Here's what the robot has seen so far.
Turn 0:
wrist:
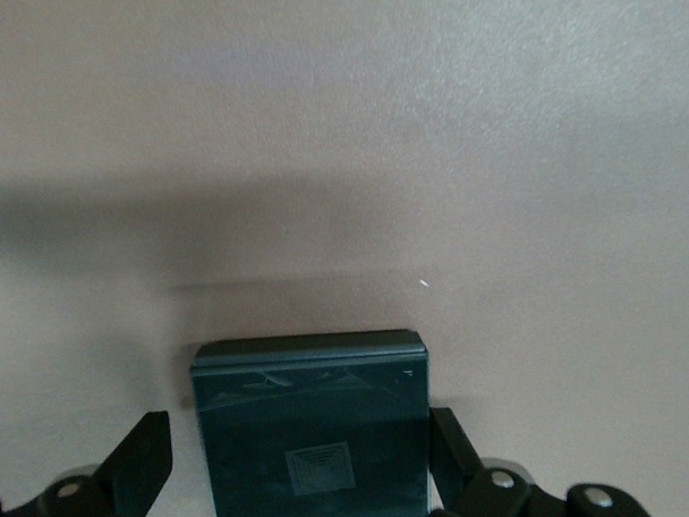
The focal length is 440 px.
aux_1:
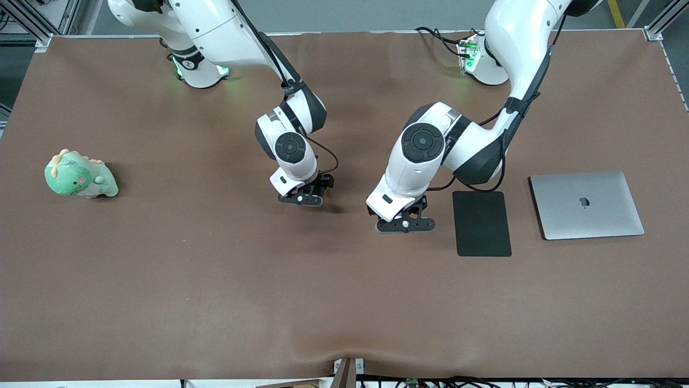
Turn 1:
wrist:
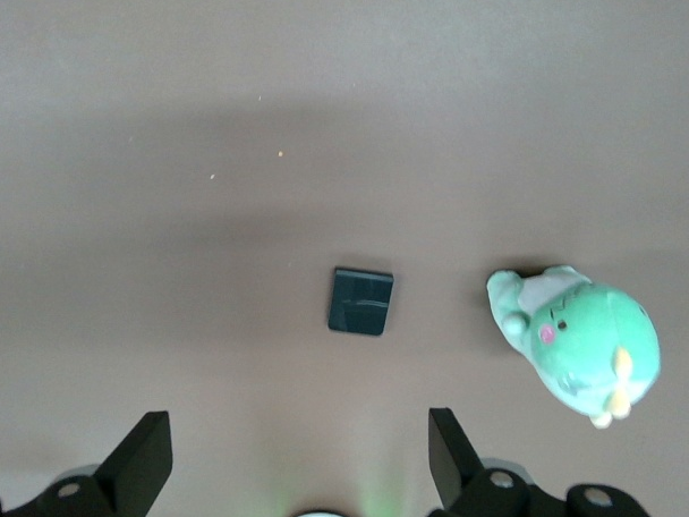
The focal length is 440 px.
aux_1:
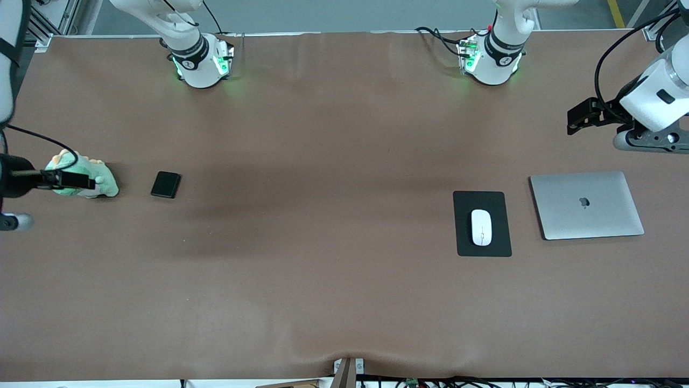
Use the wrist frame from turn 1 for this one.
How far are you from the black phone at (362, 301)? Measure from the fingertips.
About 38.2 cm
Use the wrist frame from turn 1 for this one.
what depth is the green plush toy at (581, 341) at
About 37.3 cm
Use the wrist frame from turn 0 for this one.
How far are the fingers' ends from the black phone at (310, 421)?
About 3.3 cm
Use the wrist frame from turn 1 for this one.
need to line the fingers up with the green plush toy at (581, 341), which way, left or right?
Right
